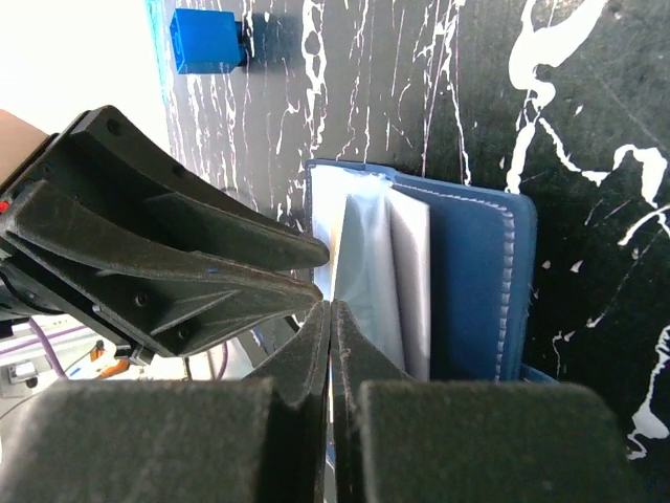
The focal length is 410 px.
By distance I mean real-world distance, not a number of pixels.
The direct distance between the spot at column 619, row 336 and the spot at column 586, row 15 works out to 3 in.
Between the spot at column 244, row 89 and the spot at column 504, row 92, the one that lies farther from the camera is the spot at column 244, row 89.
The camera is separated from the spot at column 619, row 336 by 4 in.
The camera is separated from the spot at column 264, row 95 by 11 in.
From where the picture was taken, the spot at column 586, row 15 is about 4 in away.
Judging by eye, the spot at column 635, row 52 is 3 in from the camera.
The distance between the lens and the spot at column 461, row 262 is 5 in.
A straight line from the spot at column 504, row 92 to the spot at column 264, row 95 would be 7 in long.
